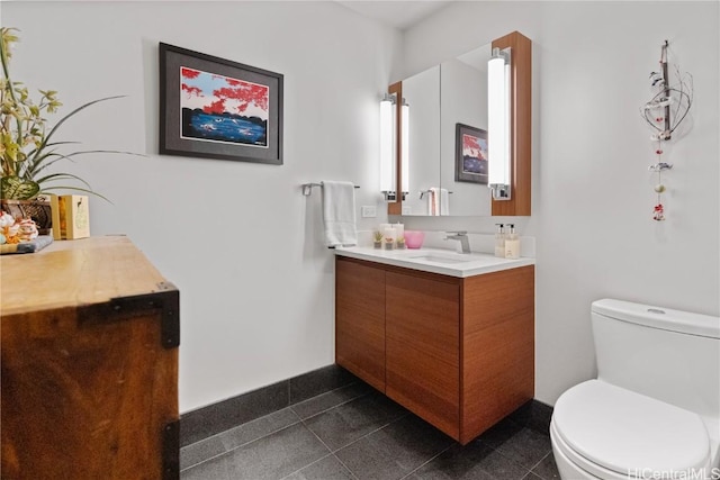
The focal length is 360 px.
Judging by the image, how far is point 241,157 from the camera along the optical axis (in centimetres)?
186

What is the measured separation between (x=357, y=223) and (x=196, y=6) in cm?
142

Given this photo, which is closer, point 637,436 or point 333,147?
point 637,436

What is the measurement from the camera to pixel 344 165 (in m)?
2.30

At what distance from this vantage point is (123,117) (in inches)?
61.8

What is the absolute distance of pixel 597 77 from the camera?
1.61 metres

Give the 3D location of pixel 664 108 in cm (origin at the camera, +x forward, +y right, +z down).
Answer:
(141, 119, -51)

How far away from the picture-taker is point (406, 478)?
152 cm

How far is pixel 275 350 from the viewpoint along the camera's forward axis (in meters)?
2.06

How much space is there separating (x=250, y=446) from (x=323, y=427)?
0.37m

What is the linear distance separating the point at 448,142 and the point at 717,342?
1.50 m

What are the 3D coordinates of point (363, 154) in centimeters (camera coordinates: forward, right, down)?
(239, 3, -56)

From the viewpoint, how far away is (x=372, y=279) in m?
1.98

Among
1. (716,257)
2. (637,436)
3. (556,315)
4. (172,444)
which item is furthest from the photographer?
(556,315)

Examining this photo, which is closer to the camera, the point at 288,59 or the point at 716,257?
the point at 716,257

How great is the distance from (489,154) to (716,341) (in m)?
1.16

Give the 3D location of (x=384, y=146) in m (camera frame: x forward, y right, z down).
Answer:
(2.46, 0.16, -0.63)

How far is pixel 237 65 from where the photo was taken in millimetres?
1844

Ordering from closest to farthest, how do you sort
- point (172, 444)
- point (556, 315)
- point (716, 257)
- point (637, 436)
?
1. point (172, 444)
2. point (637, 436)
3. point (716, 257)
4. point (556, 315)

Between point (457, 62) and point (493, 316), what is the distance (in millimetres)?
1472

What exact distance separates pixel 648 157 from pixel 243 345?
206 centimetres

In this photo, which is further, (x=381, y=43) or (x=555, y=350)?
(x=381, y=43)

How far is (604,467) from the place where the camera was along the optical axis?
996 mm
